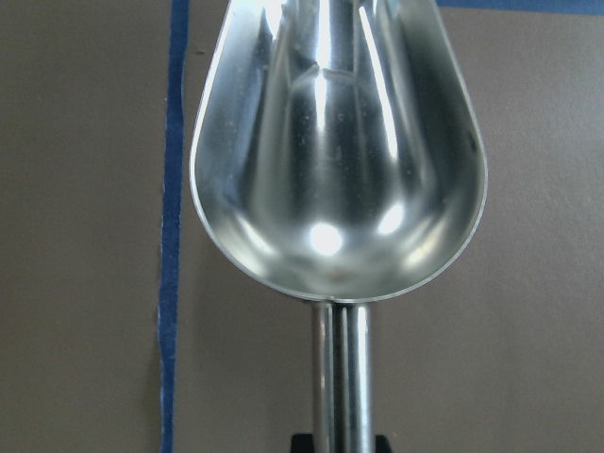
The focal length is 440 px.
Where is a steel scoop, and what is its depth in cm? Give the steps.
Pixel: (338, 165)
Endpoints: (205, 226), (476, 226)
Span in pixels = 476 - 205 = 271 px
True span ≈ 8.9 cm
Distance = focal length · true span / span in pixels = 440 · 8.9 / 271 = 14.5 cm
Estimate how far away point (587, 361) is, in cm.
24.7
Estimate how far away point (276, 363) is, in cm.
23.4
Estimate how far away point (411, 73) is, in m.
0.16
